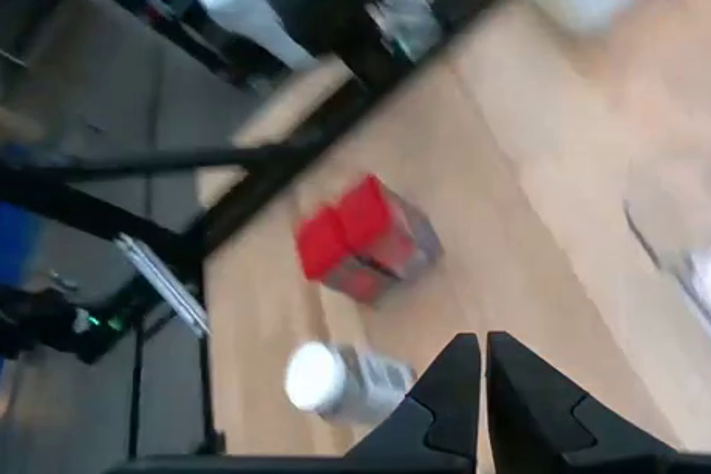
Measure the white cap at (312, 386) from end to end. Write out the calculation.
True size ≈ 4.4 cm
Endpoints: (307, 411), (323, 345)
Apparent size = sqrt((323 - 307)^2 + (411 - 345)^2) = 68 px
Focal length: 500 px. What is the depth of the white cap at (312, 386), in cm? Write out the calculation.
Depth = focal length * true size / apparent size = 500 * 4.4 / 68 = 32.4 cm
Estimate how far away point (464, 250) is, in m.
0.439
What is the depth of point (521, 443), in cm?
7.5
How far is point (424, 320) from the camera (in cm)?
43.7
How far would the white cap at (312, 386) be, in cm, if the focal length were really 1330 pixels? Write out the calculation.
Depth = focal length * true size / apparent size = 1330 * 4.4 / 68 = 86.1 cm
